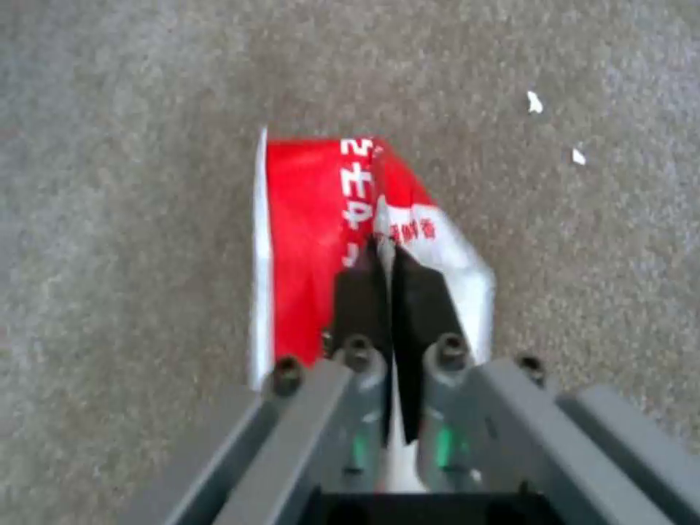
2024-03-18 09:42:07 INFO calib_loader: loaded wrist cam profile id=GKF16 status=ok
Operator: The packet @ (306, 240) closer than 34 centimeters to the lens? Reply YES or NO.
Robot: YES
Operator: what is distance of the spot at (228, 178) to the camera
Give it in centimetres. Digits only.
Robot: 17.3
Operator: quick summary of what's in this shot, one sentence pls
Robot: A two-fingered gripper is closed on a red and white packet with white and red printed characters, over a speckled grey-brown surface with two small white scraps on it.
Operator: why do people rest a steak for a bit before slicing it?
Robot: Resting helps the meat hold on to its juices so less runs out when it's cut.
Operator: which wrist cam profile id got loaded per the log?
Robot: The loaded wrist cam profile id is GKF16.
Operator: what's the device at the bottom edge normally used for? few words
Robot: Grasping and picking things up
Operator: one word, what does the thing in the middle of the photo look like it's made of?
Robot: Plastic
